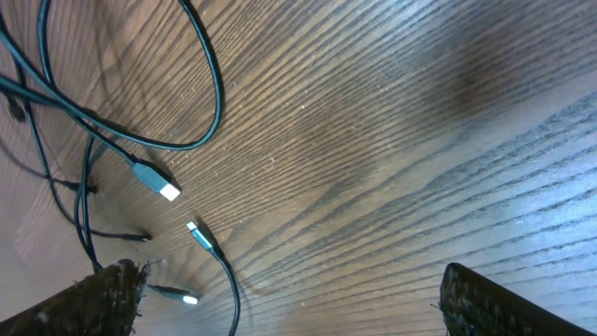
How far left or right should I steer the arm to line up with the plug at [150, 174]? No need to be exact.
0.12 m left
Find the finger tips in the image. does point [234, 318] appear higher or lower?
lower
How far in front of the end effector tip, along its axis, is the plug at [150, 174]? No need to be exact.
0.15 m
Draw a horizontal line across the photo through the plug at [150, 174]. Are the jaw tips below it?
yes
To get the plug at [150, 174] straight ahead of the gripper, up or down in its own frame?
down
